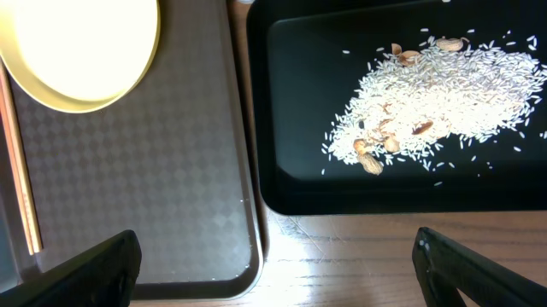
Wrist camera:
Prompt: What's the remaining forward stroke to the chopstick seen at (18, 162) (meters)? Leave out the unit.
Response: 0.212

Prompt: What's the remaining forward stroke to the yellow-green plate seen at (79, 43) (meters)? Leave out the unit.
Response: 0.241

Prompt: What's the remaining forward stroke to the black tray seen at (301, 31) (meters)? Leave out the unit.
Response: 0.210

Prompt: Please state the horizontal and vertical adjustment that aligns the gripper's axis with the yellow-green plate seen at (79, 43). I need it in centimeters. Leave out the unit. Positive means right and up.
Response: (-20.6, 5.5)

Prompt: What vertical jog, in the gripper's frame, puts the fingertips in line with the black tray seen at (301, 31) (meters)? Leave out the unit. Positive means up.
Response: 0.067

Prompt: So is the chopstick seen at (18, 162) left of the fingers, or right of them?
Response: left

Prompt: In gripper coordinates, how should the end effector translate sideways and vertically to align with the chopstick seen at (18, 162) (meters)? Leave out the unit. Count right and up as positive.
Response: (-0.296, -0.073)

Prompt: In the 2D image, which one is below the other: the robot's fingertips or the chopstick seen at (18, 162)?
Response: the robot's fingertips

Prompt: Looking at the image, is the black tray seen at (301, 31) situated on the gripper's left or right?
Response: right

